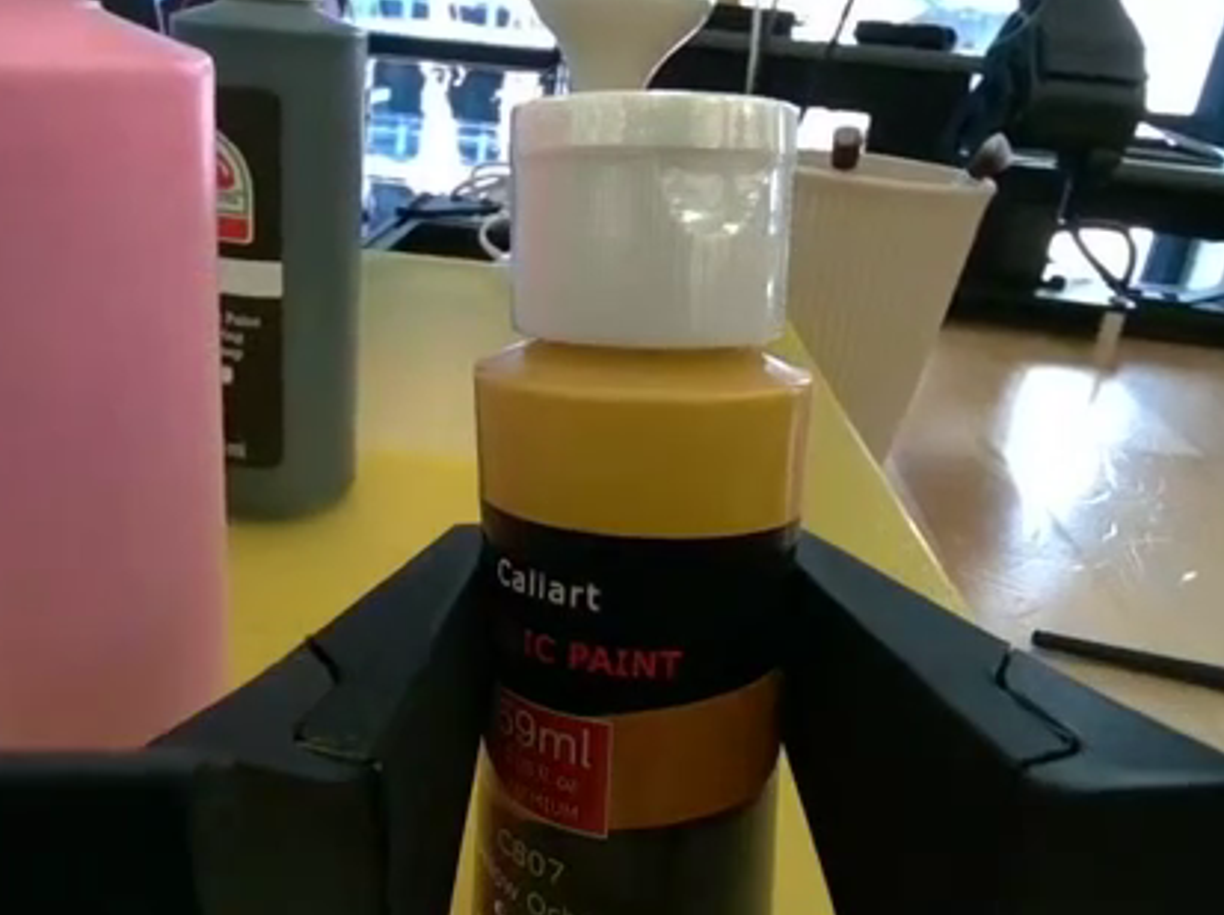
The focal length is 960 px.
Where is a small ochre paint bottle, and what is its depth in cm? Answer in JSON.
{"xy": [638, 404], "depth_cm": 7.9}
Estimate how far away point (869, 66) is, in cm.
101.8
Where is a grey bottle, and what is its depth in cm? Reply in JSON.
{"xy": [291, 51], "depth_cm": 22.9}
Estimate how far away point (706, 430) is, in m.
0.080
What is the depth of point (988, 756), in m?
0.060
